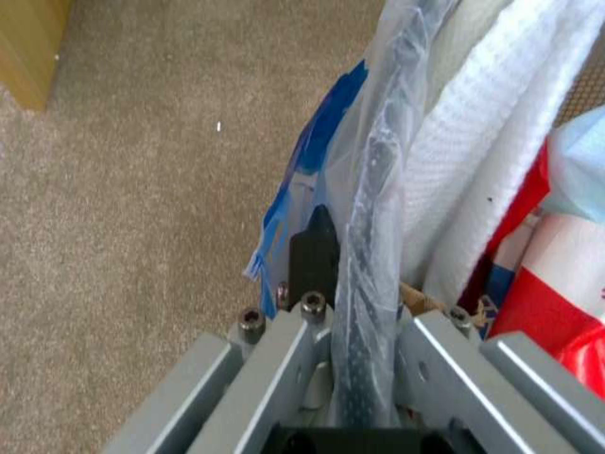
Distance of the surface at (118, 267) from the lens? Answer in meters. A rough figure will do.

0.35 meters

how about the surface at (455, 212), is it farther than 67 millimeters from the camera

yes

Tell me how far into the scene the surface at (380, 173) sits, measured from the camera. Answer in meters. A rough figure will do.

0.10 meters

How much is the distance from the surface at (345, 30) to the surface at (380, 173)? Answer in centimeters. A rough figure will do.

49 centimeters

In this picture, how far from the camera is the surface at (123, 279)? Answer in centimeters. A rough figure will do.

35 centimeters

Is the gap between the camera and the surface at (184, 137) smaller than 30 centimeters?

no

